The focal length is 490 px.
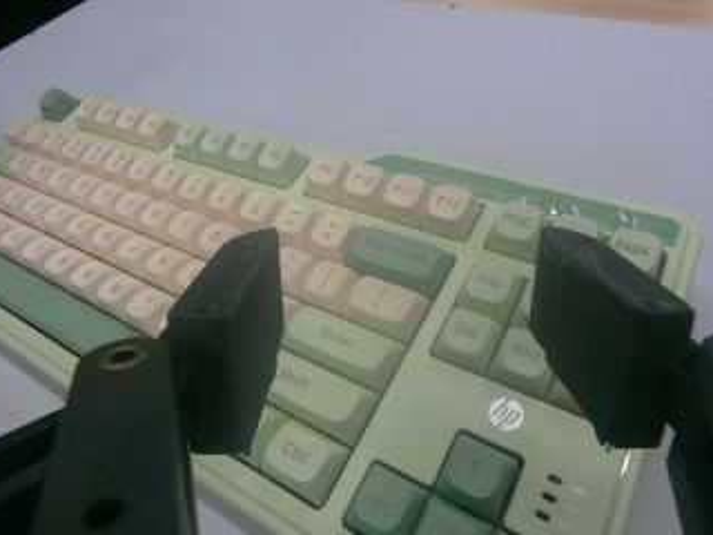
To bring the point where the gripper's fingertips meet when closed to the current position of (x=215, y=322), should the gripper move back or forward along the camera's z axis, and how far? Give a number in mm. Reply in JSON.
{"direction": "back", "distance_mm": 39}

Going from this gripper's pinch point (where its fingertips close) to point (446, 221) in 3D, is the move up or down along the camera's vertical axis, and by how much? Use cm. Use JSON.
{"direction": "up", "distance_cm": 2.3}

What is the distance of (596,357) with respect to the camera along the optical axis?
0.269 ft

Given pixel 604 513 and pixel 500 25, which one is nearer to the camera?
pixel 604 513

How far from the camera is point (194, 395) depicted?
76mm

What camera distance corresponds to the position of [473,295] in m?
0.157

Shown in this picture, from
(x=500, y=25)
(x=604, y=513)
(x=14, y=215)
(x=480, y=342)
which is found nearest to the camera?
(x=604, y=513)

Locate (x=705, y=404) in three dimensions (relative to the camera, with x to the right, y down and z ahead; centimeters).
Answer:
(4.9, 1.9, 6.6)

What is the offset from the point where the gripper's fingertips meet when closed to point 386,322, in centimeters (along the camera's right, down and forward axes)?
(-0.3, 1.2, 5.0)

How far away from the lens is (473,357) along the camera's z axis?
148mm

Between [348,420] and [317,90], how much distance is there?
0.795ft

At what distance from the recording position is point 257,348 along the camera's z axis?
86 mm

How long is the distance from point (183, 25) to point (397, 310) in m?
0.392

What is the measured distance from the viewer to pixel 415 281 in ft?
0.552

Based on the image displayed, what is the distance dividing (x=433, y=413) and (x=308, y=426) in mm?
38

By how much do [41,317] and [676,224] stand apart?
0.798 ft

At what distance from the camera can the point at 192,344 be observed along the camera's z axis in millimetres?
74

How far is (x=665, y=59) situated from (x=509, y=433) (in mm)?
255

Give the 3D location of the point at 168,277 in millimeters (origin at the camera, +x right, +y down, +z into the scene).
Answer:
(-75, 4, 196)

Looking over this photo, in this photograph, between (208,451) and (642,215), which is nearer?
(208,451)

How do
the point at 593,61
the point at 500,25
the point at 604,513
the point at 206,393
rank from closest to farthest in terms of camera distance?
the point at 206,393 → the point at 604,513 → the point at 593,61 → the point at 500,25

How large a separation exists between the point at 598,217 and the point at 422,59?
0.656 feet

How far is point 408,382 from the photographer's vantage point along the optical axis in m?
0.152

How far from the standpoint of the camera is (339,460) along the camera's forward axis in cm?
14.1

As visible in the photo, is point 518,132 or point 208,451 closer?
point 208,451

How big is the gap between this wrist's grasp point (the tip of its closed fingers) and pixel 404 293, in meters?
0.053

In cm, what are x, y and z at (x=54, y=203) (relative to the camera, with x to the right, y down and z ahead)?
(-14.9, -3.1, 24.3)
